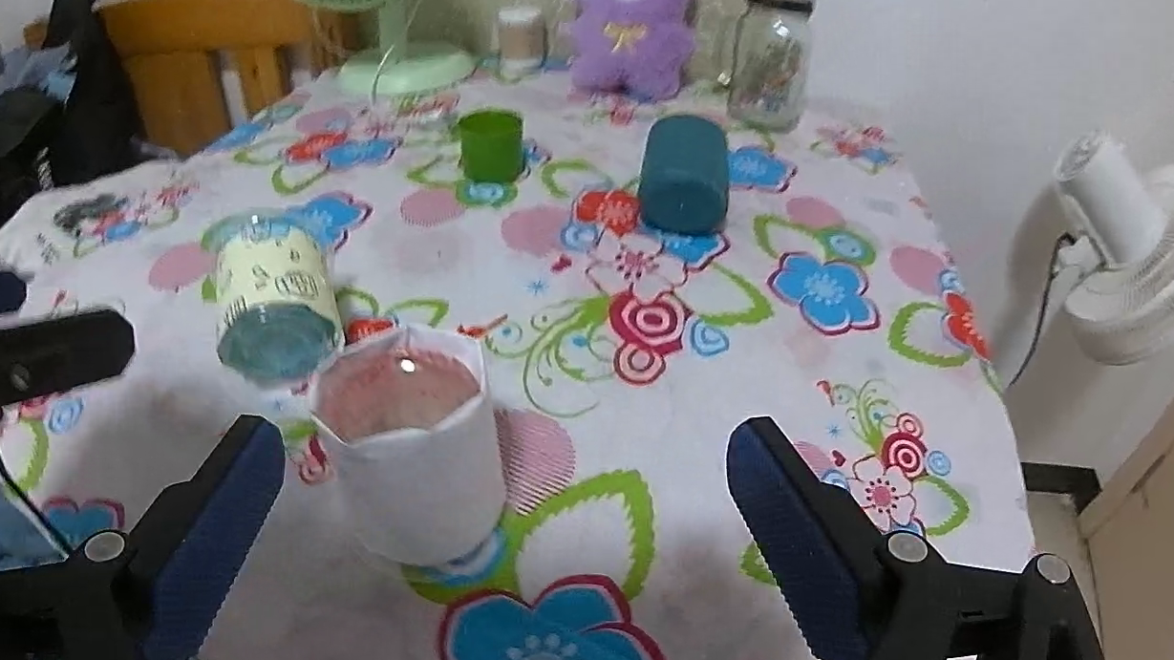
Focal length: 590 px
Input: Hmm, which would you say is smaller in real life, the purple plush toy or the pale yellow patterned cup seen at (275,299)?
Output: The pale yellow patterned cup
Input: Is the small green cup seen at (490,144) less than 4 inches wide? Yes or no?
Output: Yes
Input: If the purple plush toy stays put, does the flowered cloth seen at (699,423) need a nudge closer to the camera or farther from the camera to meet it?
Output: Farther
Input: Across the image, toward the small green cup seen at (490,144), which way does the flowered cloth seen at (699,423) need to go? Left or right?
Output: Left
Input: From the camera's view, does the pale yellow patterned cup seen at (275,299) sit to the right or to the left of the purple plush toy?
Output: Left
Input: Answer farther or closer: relative to the camera, which way must the purple plush toy move to reach the teal cup seen at (686,175)?
Output: Closer
Input: Quick one: in the image, is the small green cup seen at (490,144) right of the teal cup seen at (686,175) or left of it?
Output: Left
